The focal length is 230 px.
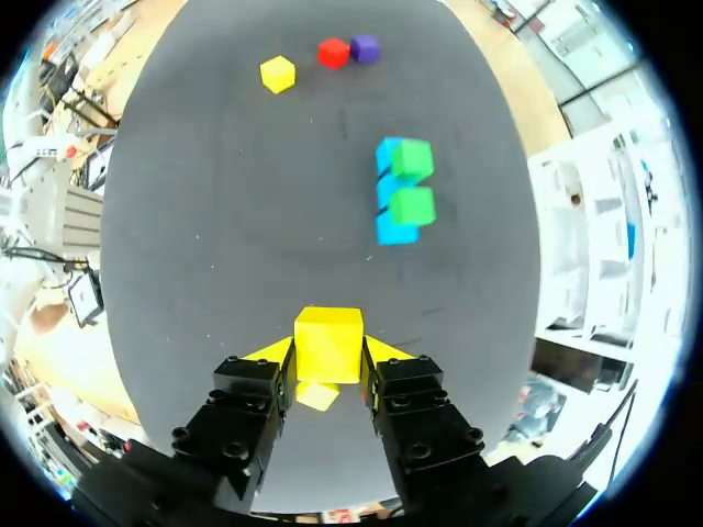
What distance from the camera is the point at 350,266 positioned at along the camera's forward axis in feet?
0.776

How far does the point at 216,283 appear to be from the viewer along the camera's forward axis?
0.216 metres

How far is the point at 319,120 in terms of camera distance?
23.1 centimetres

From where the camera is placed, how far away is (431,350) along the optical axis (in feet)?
0.826

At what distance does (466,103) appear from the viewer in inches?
10.42

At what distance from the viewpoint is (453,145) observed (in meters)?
0.258

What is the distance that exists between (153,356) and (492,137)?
0.571 metres

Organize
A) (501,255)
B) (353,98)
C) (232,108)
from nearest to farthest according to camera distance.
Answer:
1. (232,108)
2. (353,98)
3. (501,255)

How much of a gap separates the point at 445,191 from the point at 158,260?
0.346 metres

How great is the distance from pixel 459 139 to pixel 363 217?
18.8 cm

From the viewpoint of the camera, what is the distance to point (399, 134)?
9.67 inches

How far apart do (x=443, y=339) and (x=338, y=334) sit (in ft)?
0.708

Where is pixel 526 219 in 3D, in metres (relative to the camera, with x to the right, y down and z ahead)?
(0.307, -0.060, 0.280)

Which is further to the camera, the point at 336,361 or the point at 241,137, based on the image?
the point at 241,137

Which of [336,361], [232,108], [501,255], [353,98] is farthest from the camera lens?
[501,255]

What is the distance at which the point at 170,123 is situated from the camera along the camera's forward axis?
20.3cm

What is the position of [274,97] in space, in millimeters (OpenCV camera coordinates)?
(-75, -190, 223)

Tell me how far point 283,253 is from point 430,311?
0.578 ft

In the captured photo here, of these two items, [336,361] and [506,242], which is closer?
[336,361]

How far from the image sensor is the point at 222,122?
214mm

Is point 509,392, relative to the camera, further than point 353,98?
Yes

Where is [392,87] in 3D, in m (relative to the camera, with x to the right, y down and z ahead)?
(0.075, -0.228, 0.246)

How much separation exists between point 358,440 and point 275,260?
26.1 centimetres
